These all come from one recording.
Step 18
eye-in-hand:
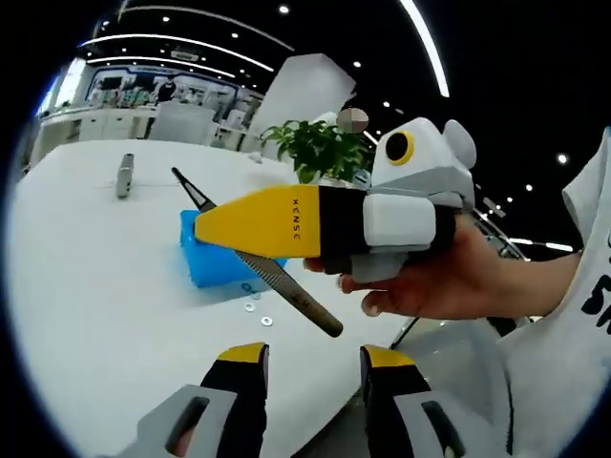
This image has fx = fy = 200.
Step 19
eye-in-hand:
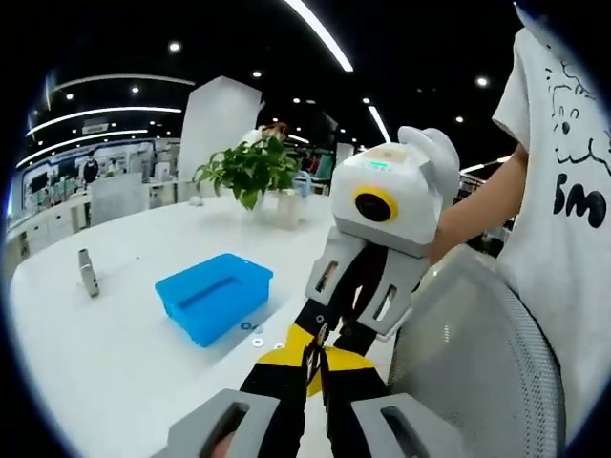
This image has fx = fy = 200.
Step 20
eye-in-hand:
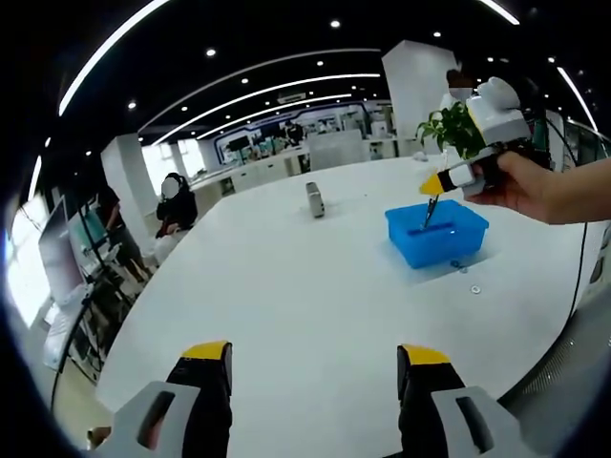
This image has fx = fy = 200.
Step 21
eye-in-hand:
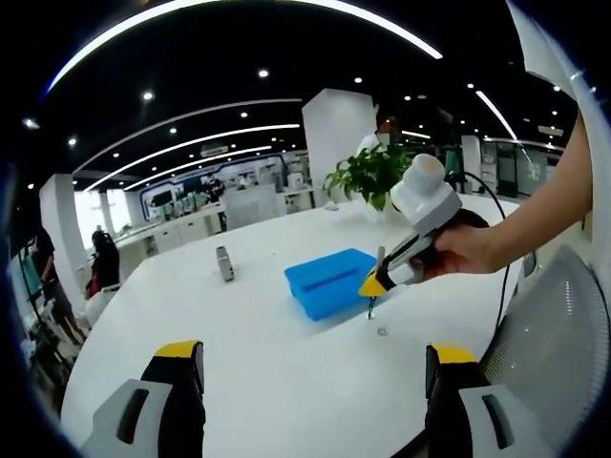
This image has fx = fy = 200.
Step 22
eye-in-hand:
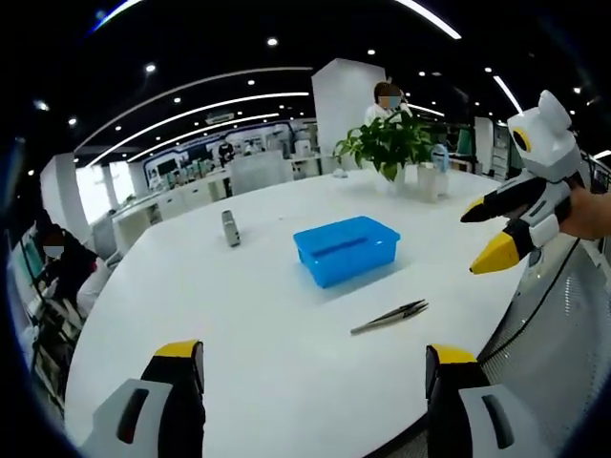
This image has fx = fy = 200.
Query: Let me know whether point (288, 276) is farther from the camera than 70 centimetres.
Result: No.
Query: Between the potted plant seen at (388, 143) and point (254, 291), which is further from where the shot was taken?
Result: potted plant seen at (388, 143)
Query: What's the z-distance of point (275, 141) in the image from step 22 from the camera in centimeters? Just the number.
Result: 429.9
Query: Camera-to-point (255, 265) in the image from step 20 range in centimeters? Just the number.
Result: 39.3
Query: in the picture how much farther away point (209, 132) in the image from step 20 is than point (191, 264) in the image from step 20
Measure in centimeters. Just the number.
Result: 379.9
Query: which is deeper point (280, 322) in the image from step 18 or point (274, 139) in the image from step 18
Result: point (274, 139) in the image from step 18
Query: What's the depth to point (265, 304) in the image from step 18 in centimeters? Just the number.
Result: 27.3
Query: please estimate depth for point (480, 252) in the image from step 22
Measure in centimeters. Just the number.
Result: 34.6
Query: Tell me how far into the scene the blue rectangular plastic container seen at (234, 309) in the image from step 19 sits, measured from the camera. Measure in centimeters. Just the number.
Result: 26.2
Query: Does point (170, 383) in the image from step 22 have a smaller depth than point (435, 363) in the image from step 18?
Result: Yes.
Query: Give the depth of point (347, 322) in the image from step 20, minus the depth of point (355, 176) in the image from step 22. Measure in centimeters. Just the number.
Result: -84.1
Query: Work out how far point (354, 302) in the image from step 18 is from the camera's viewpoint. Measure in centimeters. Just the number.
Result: 37.7
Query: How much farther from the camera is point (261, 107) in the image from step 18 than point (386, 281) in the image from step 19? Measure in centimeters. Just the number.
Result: 273.3
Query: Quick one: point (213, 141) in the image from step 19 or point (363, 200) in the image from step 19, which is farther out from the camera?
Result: point (213, 141) in the image from step 19
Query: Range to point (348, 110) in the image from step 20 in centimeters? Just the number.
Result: 415.5
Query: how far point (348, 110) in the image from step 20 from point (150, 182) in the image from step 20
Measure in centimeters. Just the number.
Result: 476.5
